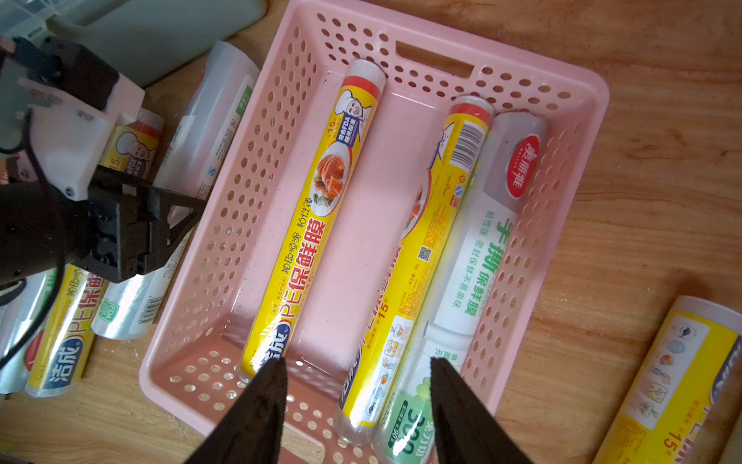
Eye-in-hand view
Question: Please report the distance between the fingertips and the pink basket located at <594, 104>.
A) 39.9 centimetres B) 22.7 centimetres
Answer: B)

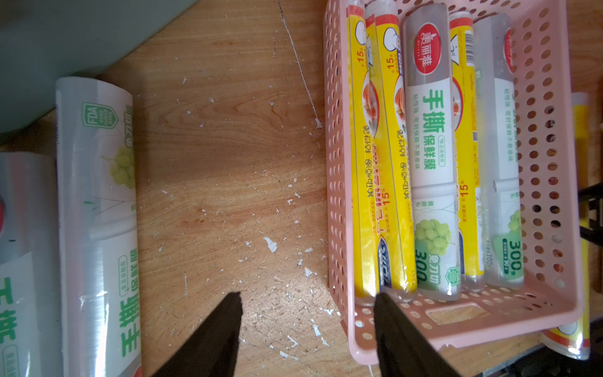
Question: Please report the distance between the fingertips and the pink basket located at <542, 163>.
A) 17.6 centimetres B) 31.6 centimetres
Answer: B)

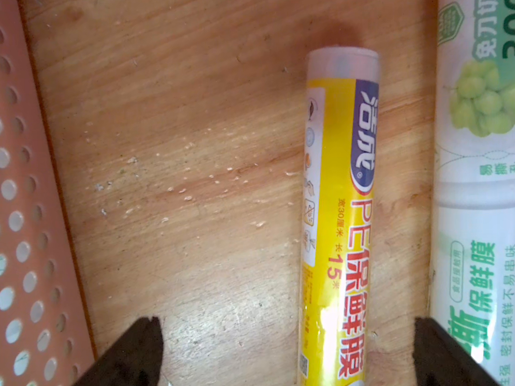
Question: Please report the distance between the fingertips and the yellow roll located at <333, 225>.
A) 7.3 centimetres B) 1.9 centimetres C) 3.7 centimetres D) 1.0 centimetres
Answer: A)

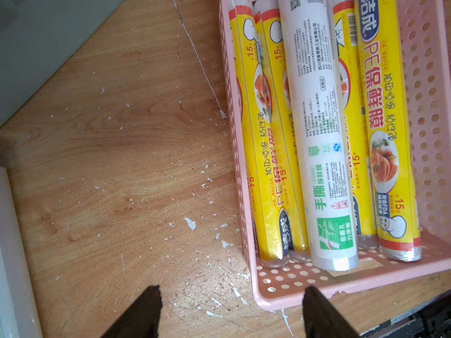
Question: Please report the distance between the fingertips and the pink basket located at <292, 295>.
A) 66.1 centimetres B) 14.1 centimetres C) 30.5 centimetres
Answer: B)

